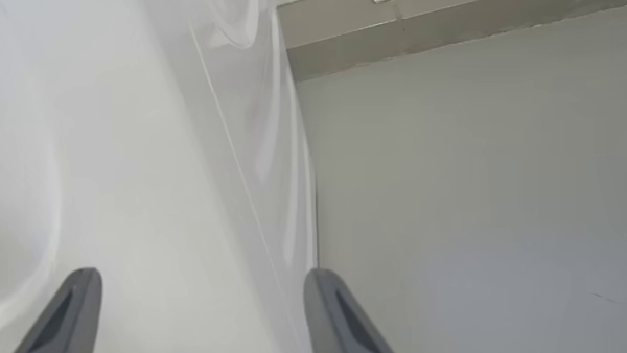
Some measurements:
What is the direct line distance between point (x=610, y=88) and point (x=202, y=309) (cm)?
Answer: 66.5 centimeters.
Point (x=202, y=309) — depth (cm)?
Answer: 30.9 centimeters.
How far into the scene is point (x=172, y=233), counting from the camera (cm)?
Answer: 26.9 centimeters.
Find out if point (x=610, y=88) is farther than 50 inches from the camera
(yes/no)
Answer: No.
